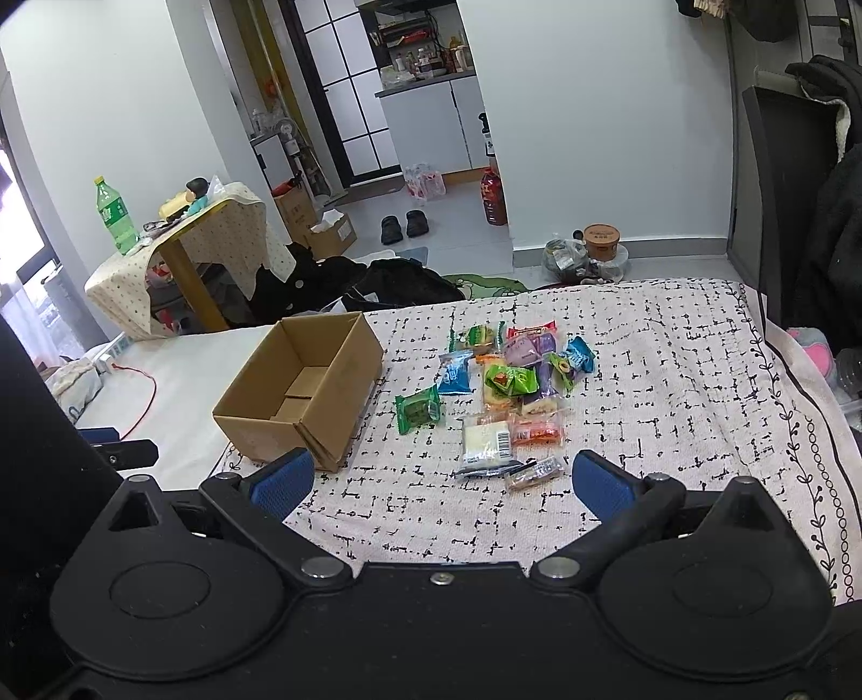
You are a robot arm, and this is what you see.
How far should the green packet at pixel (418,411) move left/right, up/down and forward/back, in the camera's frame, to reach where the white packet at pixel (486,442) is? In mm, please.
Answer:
75 mm right, 24 mm down, 67 mm back
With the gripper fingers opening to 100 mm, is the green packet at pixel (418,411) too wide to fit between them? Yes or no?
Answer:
no
